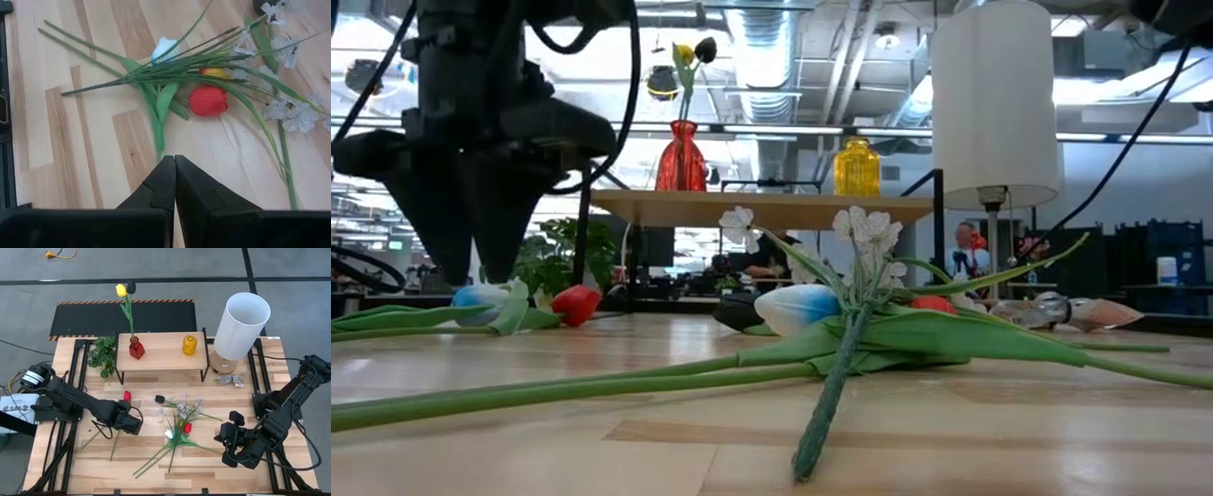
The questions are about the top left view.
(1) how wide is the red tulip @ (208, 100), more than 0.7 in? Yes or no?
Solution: yes
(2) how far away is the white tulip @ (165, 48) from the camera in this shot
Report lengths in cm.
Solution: 28.8 cm
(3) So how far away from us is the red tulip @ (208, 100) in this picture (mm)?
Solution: 265 mm
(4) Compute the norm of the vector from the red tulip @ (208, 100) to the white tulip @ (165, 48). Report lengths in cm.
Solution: 8.9 cm
